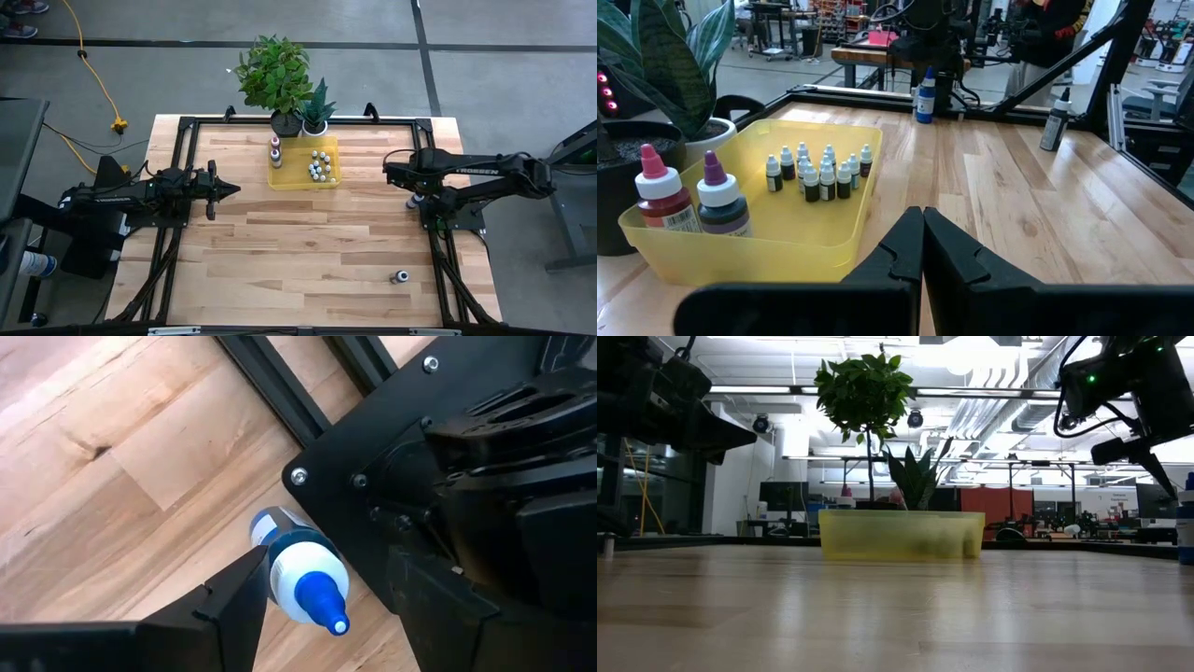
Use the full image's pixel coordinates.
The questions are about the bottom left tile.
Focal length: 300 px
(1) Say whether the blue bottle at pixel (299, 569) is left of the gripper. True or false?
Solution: true
